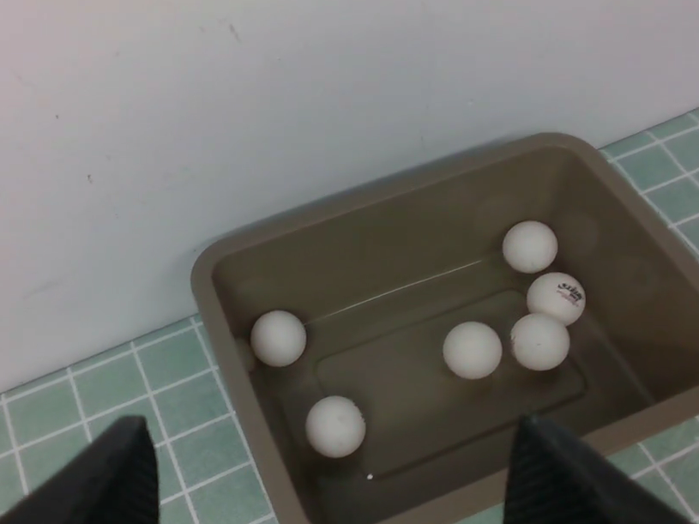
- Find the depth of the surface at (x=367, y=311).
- 58.7 centimetres
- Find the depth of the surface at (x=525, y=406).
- 53.8 centimetres
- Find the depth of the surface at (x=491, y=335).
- 53.5 centimetres
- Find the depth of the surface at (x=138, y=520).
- 10.5 centimetres
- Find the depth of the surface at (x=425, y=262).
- 59.3 centimetres
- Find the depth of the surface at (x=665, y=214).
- 64.8 centimetres
